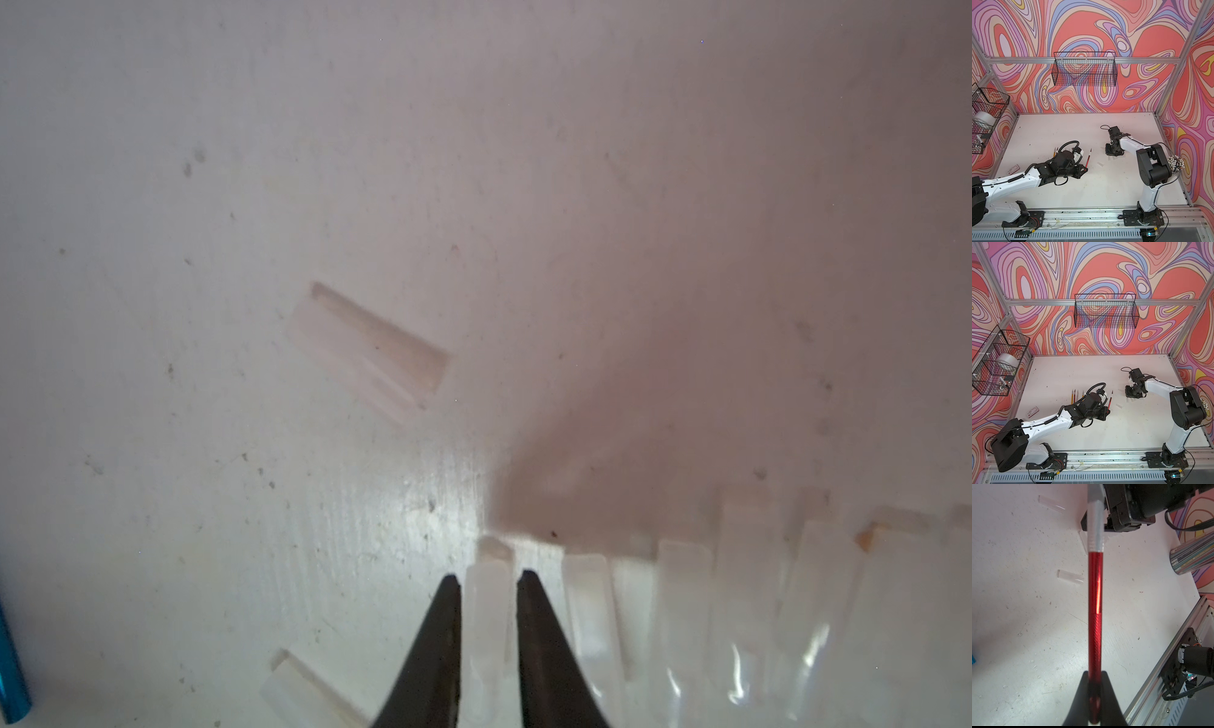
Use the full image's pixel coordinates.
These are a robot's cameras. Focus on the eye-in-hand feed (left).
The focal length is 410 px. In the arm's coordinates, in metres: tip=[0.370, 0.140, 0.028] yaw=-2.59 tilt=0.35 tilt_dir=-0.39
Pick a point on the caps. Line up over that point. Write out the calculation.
Caps: pixel (369, 344)
Spot straight below the gripper: (508, 549)
Error right in the image ≈ -0.038 m
Error up in the image ≈ 0.051 m
Image right, in the arm's axes = (cos(yaw), sin(yaw)) = (cos(-2.59), sin(-2.59)) = (-0.852, -0.524)
Image up, in the arm's axes = (-sin(yaw), cos(yaw)) = (0.524, -0.852)
Move = error right × image right + error up × image up = -0.038 × (-0.852, -0.524) + 0.051 × (0.524, -0.852) = (0.059, -0.024) m
Target = tip + move = (0.370, 0.140) + (0.059, -0.024) = (0.429, 0.116) m
Distance to move = √(0.059² + (-0.024)²) = 0.064 m
Already lined up (within 0.02 m)? 0.064 ≥ 0.02, so no
